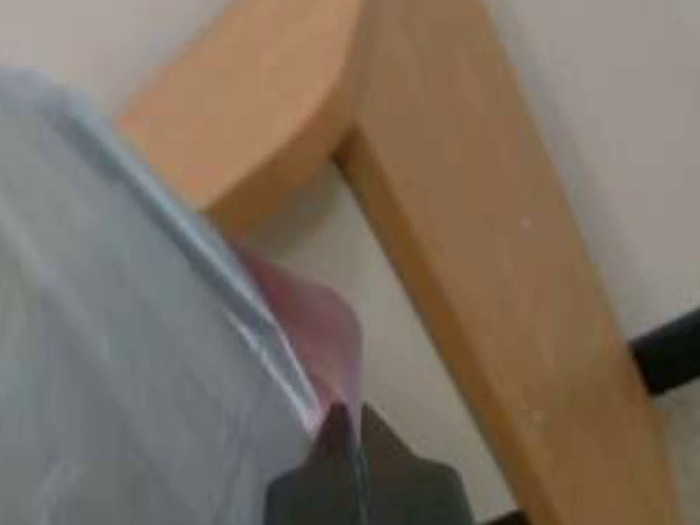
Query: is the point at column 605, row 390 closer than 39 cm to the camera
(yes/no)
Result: no
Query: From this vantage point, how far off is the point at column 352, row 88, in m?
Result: 0.270
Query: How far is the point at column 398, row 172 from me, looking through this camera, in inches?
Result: 11.2
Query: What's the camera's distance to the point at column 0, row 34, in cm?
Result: 65.9
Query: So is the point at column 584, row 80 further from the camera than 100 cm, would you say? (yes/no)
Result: no
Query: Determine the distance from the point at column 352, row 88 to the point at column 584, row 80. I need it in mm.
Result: 416
